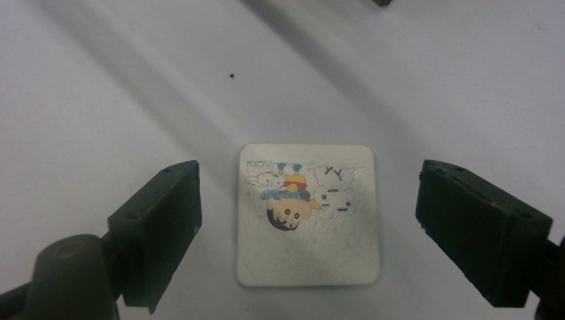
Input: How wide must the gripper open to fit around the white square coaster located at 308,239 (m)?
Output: I'd estimate 0.058 metres.
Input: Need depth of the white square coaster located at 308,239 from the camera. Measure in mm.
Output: The camera is 121 millimetres from the white square coaster located at 308,239.
